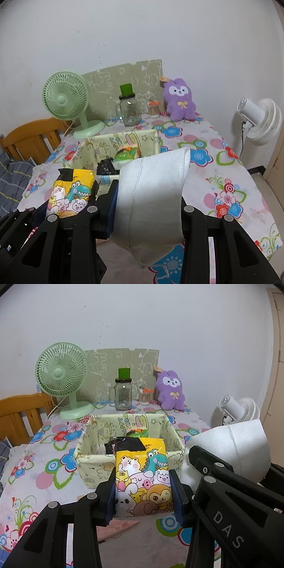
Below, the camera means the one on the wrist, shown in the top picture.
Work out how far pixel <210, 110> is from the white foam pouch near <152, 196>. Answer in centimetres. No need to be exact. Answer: Estimated: 77 cm.
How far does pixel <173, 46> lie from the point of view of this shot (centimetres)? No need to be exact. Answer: 53 cm or so.
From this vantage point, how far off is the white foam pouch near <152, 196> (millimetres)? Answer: It's about 76 mm away.
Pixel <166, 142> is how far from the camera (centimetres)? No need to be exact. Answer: Estimated at 45 cm.
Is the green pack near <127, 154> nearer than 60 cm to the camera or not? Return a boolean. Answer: true
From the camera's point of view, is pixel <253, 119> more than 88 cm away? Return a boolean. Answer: false
